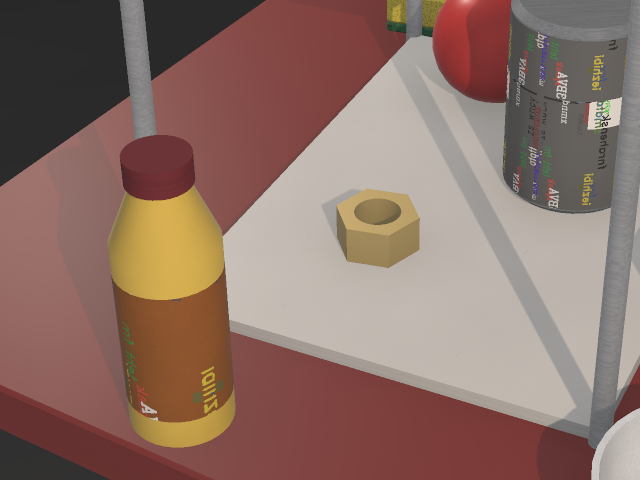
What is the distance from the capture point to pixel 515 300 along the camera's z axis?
76.6cm

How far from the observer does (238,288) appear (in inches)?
30.69

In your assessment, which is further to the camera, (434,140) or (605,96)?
(434,140)

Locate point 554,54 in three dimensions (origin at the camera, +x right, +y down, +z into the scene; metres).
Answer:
(0.117, -0.092, 0.772)

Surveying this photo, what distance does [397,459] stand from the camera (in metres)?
0.686

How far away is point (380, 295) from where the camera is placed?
0.772 m

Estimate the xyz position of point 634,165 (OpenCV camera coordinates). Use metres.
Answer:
(0.122, -0.029, 0.602)

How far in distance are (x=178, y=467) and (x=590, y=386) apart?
191 mm

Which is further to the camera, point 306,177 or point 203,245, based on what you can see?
point 306,177

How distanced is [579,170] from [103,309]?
0.836ft

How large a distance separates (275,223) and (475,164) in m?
0.123

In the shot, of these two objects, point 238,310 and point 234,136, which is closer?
point 238,310

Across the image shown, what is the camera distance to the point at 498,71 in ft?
2.894

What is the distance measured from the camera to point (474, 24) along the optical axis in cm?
87.9

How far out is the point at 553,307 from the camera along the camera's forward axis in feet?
2.494

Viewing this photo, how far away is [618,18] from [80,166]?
1.040ft

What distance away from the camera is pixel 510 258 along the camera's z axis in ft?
2.606

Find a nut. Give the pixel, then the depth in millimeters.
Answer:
(378, 228), 784 millimeters
